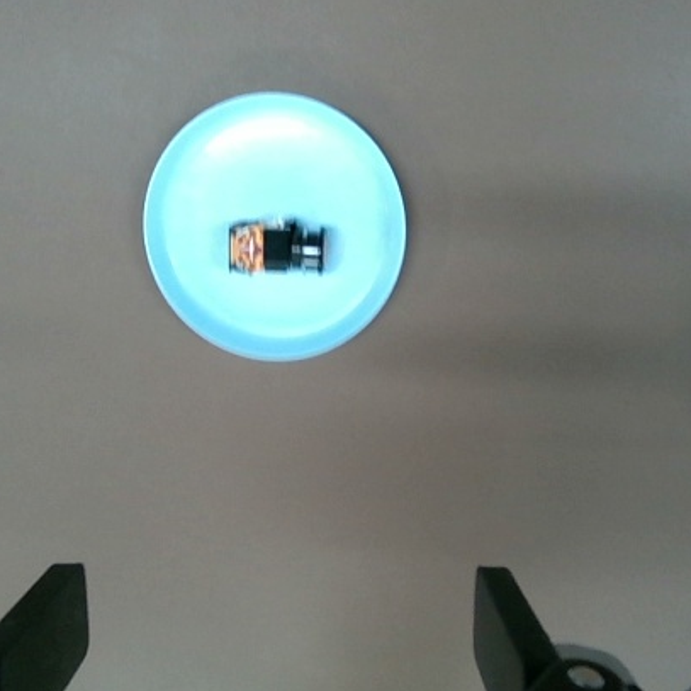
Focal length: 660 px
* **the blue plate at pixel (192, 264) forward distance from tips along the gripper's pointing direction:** 32.8 centimeters.
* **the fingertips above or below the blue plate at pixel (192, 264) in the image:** Below.
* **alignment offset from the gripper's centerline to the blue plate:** 8.6 centimeters left; 9.9 centimeters up.
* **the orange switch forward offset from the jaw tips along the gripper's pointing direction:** 30.0 centimeters.
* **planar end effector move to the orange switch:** 2.1 centimeters left; 10.7 centimeters up.
